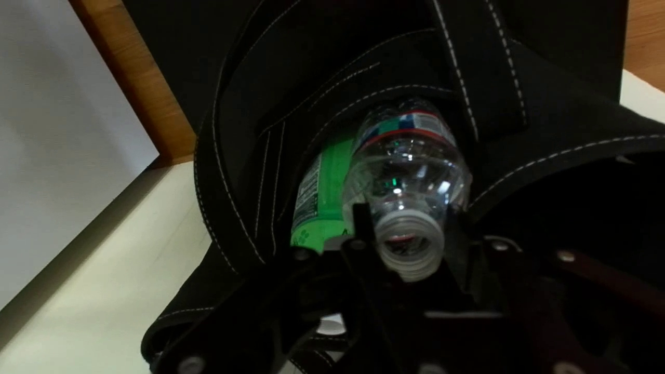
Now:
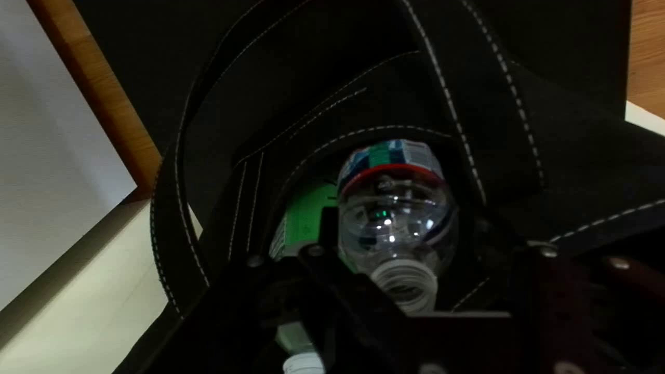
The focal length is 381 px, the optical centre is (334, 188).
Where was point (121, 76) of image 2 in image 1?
[155, 51]
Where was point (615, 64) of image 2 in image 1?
[614, 40]
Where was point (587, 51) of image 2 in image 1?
[588, 27]
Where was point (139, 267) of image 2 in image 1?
[167, 229]
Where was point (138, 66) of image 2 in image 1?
[170, 42]
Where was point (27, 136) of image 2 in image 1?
[60, 107]
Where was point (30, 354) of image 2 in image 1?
[76, 303]
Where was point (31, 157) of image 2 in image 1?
[65, 126]
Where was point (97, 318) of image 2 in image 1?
[132, 273]
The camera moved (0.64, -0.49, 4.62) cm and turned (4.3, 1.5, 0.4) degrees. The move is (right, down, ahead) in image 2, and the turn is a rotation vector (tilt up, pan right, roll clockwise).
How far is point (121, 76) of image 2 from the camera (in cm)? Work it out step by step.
In image 1: (155, 51)
Lens distortion: small
Without the rotation = (155, 51) rotated by (-4.3, -1.5, -0.4) degrees = (146, 82)
Parallax in x = 146 - 121 = 25 px
Pixels from centre = 146 - 334 = -188 px
Depth = (focal length · move right - pixels from centre · move ahead) / parallax = (381 · 0.64 - (-188) · 4.62) / 25 = (243.84 - (-868.56)) / 25 = 1112.4 / 25 = 44.5 cm
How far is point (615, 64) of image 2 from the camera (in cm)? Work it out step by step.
In image 1: (614, 40)
Lens distortion: small
Without the rotation = (614, 40) rotated by (-4.3, -1.5, -0.4) degrees = (591, 73)
Parallax in x = 591 - 615 = -24 px
Pixels from centre = 591 - 334 = 257 px
Depth = (focal length · move right - pixels from centre · move ahead) / parallax = (381 · 0.64 - 257 · 4.62) / (-24) = (243.84 - 1187.34) / (-24) = -943.5 / (-24) = 39.3 cm
